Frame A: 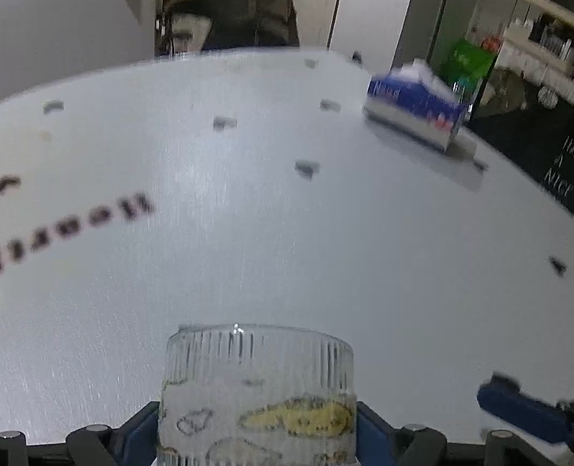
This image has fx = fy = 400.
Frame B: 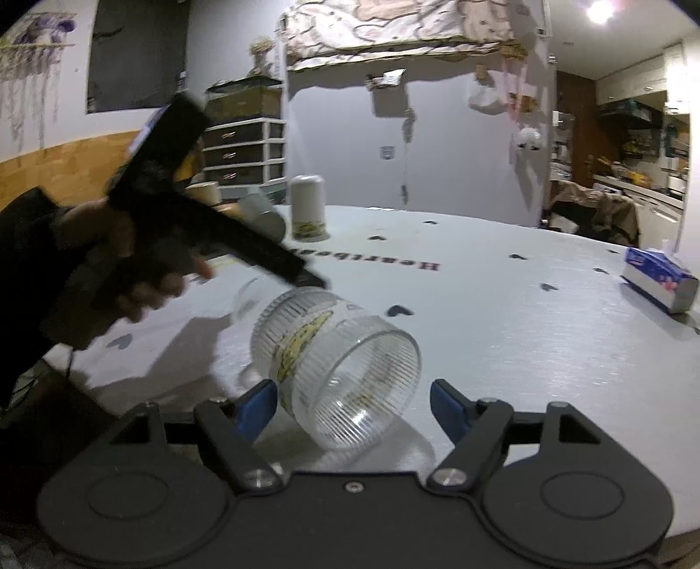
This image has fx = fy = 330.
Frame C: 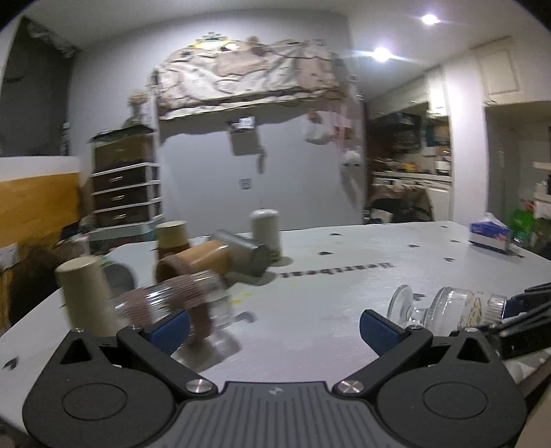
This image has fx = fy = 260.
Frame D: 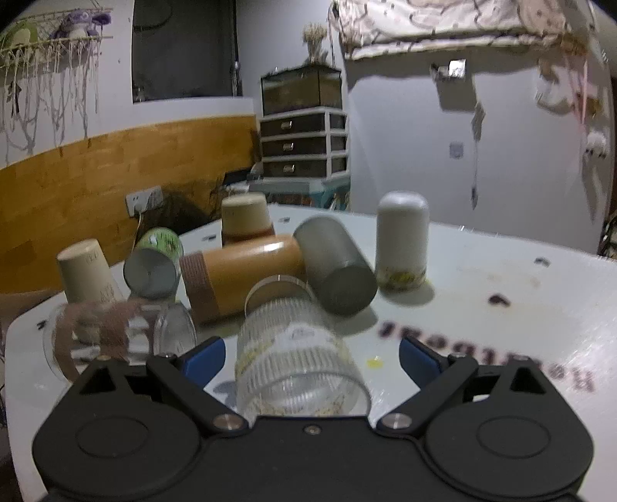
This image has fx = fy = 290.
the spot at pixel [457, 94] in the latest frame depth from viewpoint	84.8 centimeters
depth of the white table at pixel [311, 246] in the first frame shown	30.3 centimeters
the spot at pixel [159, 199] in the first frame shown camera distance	31.7 centimeters
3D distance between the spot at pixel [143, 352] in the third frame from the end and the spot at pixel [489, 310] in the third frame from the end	34.6 centimeters
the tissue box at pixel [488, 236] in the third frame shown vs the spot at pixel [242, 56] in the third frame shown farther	The spot at pixel [242, 56] in the third frame shown
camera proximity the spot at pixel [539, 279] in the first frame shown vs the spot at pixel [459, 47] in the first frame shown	The spot at pixel [539, 279] in the first frame shown
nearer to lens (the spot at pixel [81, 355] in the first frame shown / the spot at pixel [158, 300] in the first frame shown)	The spot at pixel [81, 355] in the first frame shown
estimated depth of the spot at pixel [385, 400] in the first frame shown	21.7 centimeters
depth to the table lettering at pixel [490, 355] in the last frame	21.2 centimeters
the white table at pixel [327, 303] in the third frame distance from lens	35.7 centimeters
